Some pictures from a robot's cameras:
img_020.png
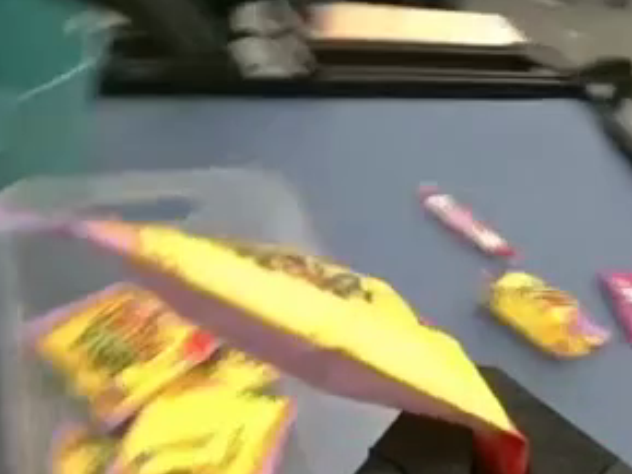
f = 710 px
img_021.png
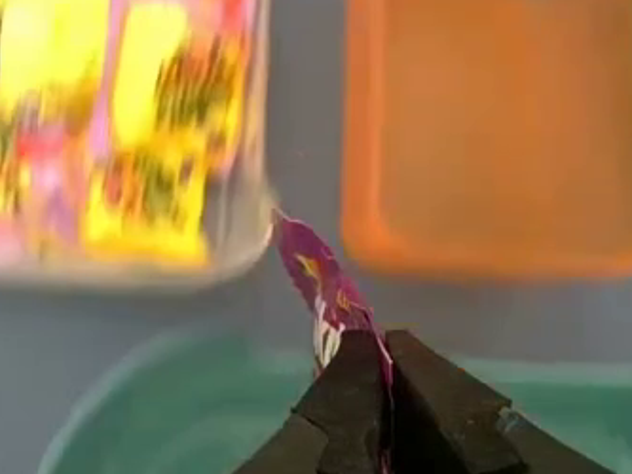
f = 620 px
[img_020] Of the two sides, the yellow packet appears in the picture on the right.
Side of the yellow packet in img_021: left.
